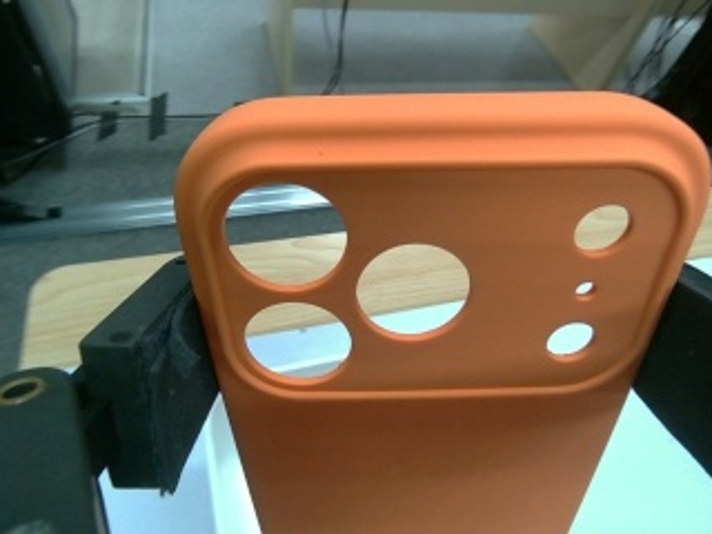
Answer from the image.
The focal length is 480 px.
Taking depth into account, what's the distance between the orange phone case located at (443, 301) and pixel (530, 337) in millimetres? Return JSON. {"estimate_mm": 344}
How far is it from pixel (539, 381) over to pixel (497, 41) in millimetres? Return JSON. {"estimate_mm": 2231}
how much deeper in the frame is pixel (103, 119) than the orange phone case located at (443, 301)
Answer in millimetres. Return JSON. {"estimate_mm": 1070}
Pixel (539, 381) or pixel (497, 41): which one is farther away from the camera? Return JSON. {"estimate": "pixel (497, 41)"}
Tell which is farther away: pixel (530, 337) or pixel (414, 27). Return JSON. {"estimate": "pixel (414, 27)"}
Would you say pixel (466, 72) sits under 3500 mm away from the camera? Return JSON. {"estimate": true}
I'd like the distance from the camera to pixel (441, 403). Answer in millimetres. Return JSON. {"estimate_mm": 85}
